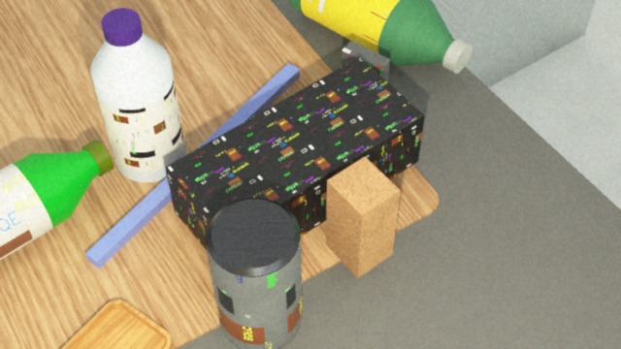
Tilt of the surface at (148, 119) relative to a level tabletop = 90°
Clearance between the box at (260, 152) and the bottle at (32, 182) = 5.8 cm
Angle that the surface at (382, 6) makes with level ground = 28°
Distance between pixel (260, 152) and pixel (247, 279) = 15.8 cm
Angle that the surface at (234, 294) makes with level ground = 90°
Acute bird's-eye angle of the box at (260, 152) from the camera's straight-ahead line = 53°
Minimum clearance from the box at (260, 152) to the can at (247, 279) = 0.9 cm
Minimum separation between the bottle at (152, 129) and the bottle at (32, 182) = 0.9 cm
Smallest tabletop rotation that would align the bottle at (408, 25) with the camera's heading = 51°
